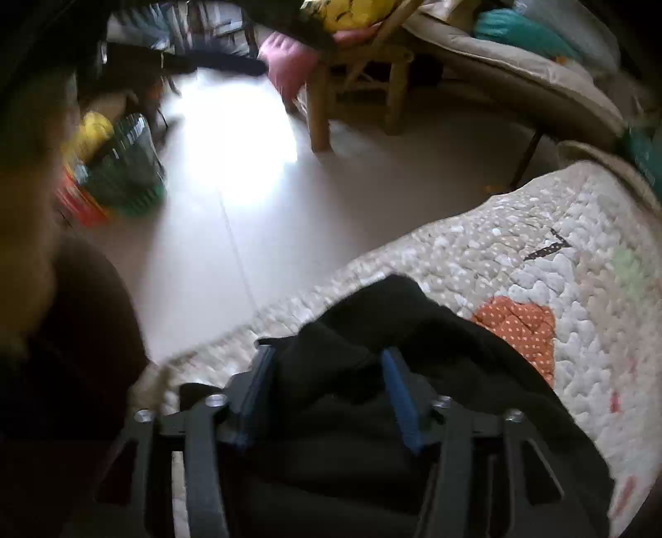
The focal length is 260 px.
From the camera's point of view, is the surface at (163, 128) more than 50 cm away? Yes
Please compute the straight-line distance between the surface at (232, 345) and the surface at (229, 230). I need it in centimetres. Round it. Roughly 48 cm
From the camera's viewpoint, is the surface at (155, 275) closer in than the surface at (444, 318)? No
